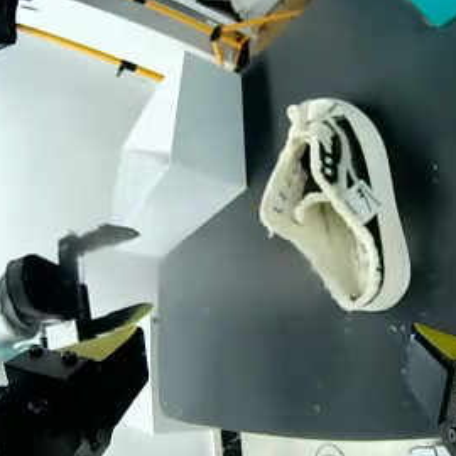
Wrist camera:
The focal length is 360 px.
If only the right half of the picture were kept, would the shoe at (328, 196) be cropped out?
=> no
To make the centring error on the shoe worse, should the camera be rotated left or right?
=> left
